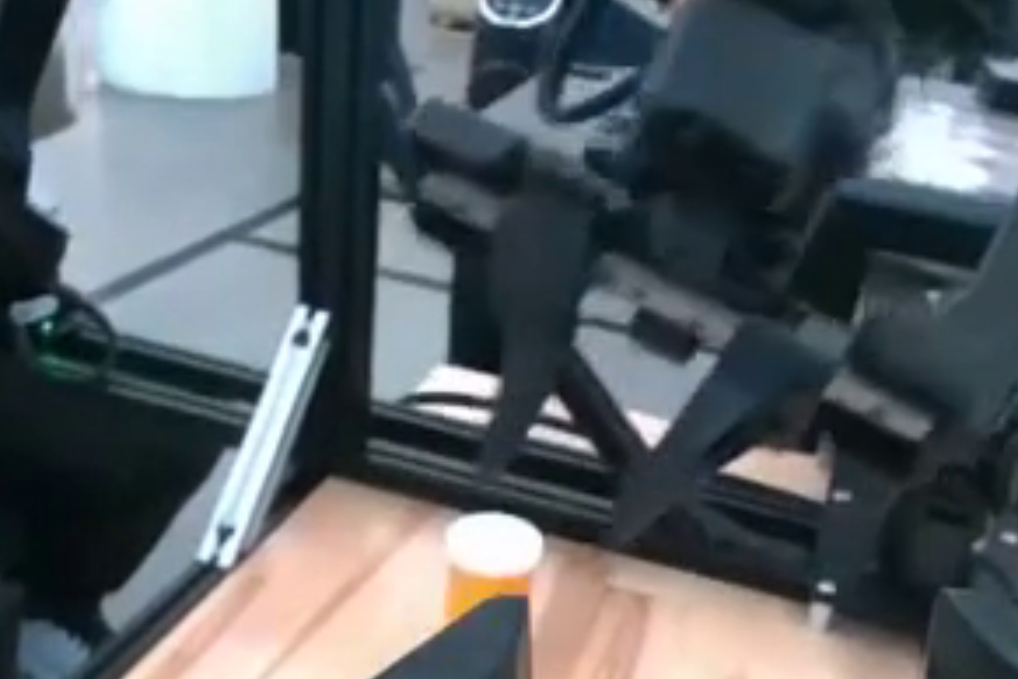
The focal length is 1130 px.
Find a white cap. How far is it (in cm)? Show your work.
Pixel: (491, 544)
Endpoints: (446, 544), (543, 544)
Span in the image = 543 - 446 = 97 px
Actual span ≈ 4.7 cm
Distance from the camera = focal length · actual span / span in the image = 1130 · 4.7 / 97 = 54.8 cm
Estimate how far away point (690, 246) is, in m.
0.325
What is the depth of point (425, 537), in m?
0.659
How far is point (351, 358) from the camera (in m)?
0.671
